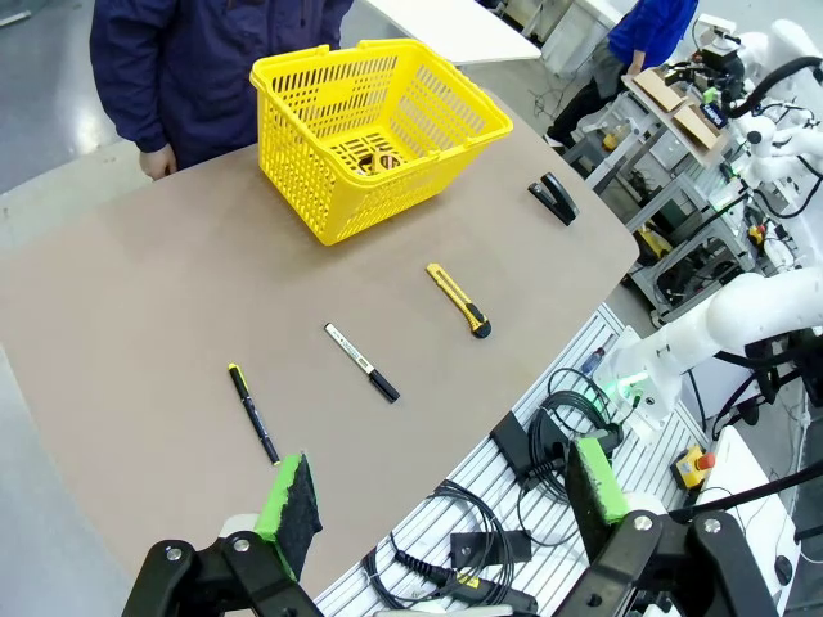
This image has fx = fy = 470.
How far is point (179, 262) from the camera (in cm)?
57.8
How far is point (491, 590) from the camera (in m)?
0.638
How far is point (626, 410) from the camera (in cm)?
92.9
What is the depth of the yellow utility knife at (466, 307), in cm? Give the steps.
Actual span ≈ 14.1 cm
Endpoints: (434, 264), (486, 335)
Span in the image = √((486 − 434)² + (335 − 264)²) = 88 px
Depth = focal length × actual span / span in the image = 470 × 14.1 / 88 = 75.3 cm
